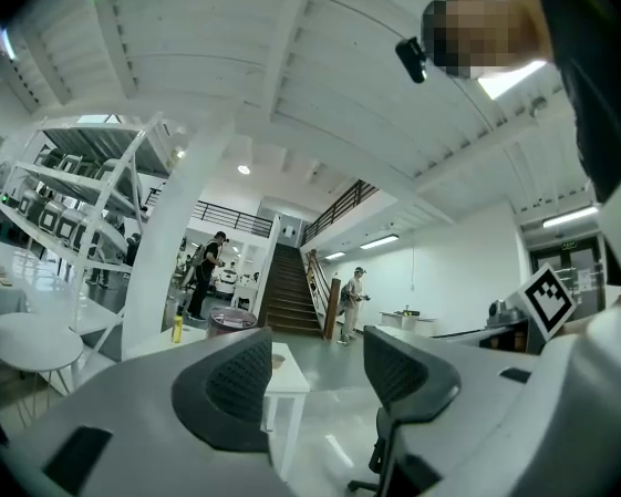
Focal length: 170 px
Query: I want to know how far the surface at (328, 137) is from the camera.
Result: 166.8 cm.
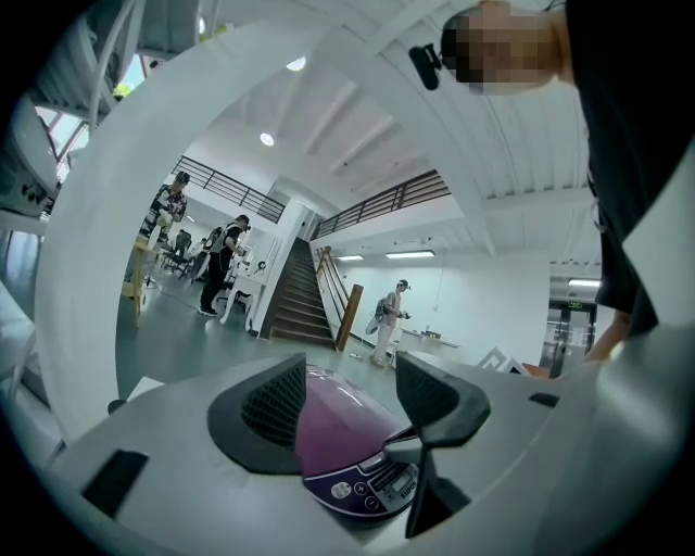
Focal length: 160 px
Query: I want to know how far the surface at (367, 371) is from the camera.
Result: 222.9 cm.
